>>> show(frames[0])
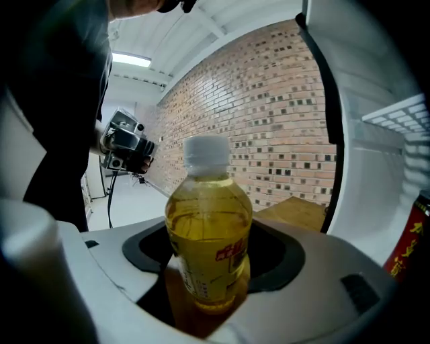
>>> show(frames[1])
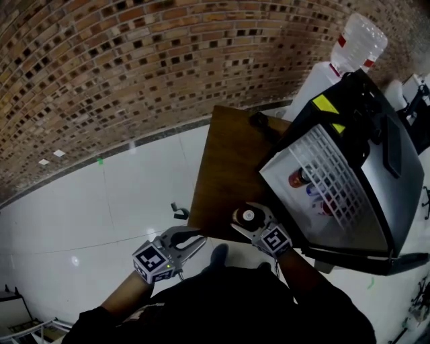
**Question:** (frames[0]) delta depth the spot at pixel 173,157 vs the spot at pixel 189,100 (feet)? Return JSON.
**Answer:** {"answer_ft": 1.8}

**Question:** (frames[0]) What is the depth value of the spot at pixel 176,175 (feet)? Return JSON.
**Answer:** {"answer_ft": 6.6}

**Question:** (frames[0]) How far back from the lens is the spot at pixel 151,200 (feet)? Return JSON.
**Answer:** {"answer_ft": 7.8}

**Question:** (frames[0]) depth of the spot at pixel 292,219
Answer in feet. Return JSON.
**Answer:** {"answer_ft": 0.9}

